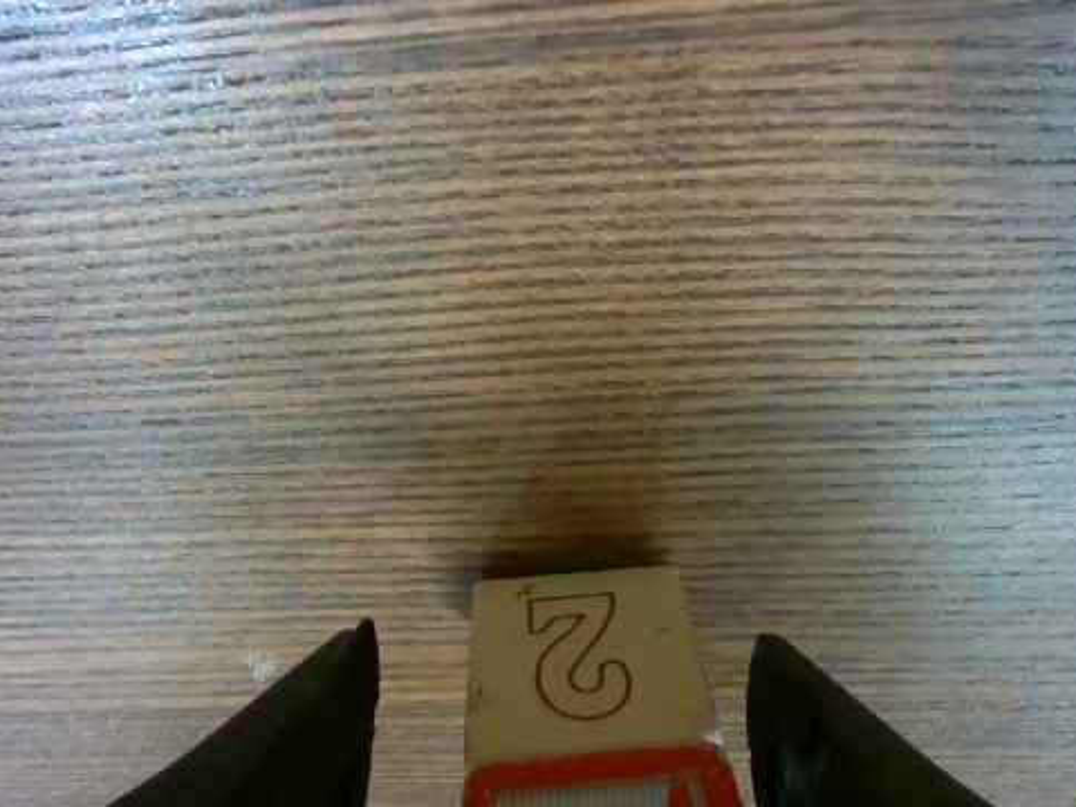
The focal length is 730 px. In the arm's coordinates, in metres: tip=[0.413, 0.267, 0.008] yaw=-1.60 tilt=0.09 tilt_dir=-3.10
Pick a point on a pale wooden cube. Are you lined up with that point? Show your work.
Pale wooden cube: pixel (583, 675)
Where the gripper would land: (563, 668)
Error right in the picture ≈ 0.003 m
Error up in the picture ≈ 0.003 m
Picture right, in the arm's axes = (cos(yaw), sin(yaw)) = (cos(-1.60), sin(-1.60)) = (-0.029, -1.000)
Picture up, in the arm's axes = (-sin(yaw), cos(yaw)) = (1.000, -0.029)
Move = error right × picture right + error up × picture up = 0.003 × (-0.029, -1.000) + 0.003 × (1.000, -0.029) = (0.003, -0.003) m
Target = tip + move = (0.413, 0.267) + (0.003, -0.003) = (0.416, 0.264) m
Length of the move = √(0.003² + (-0.003)²) = 0.004 m
Lined up (within 0.02 m)? 0.004 < 0.02, so yes
